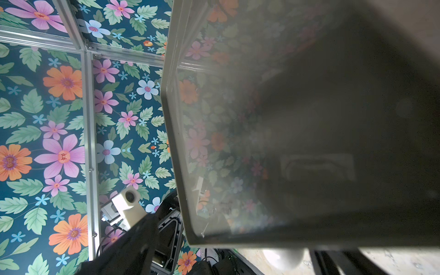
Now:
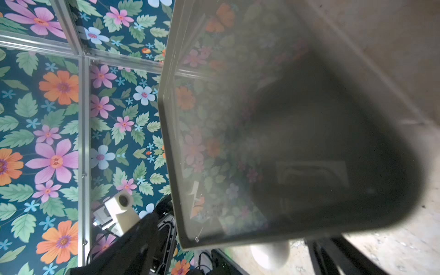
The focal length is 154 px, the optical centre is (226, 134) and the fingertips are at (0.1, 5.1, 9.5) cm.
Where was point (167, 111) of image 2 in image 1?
[171, 106]
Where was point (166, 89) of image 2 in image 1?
[169, 83]
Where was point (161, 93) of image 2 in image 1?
[164, 87]
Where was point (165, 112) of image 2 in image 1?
[169, 106]
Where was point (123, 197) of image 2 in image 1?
[129, 193]
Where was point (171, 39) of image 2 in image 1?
[173, 30]
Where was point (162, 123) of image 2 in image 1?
[166, 117]
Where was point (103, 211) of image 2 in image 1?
[111, 207]
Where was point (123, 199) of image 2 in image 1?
[129, 195]
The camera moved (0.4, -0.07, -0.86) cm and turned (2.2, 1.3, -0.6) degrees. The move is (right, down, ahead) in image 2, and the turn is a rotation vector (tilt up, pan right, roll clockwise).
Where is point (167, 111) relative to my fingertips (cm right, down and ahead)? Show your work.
Match in image 1: (171, 106)
Lens distortion: small
Without the rotation = (171, 106) rotated by (-2.2, -1.3, 0.6) degrees = (168, 111)
Parallax in x = 168 - 167 = 1 px, too small to triangulate
Depth by eye: about 19.8 cm
Right of the camera: about -7.6 cm
Down from the camera: about -2.7 cm
Offset = (right, down, depth) - fingertips = (-7.6, -2.7, 19.8) - (0.1, 5.1, 9.5) = (-7.7, -7.8, 10.3) cm
If I closed now, would that point be between the fingertips? no
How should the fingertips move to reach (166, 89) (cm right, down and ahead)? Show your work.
Match in image 1: (169, 83)
Lens distortion: small
Without the rotation = (169, 83) rotated by (-2.2, -1.3, 0.6) degrees = (166, 88)
Parallax in y = 88 - 89 = -1 px, too small to triangulate
Depth by eye: about 19.9 cm
Right of the camera: about -7.8 cm
Down from the camera: about -5.4 cm
Offset = (right, down, depth) - fingertips = (-7.8, -5.4, 19.9) - (0.1, 5.1, 9.5) = (-7.9, -10.5, 10.4) cm
If I closed now, would that point be between the fingertips? no
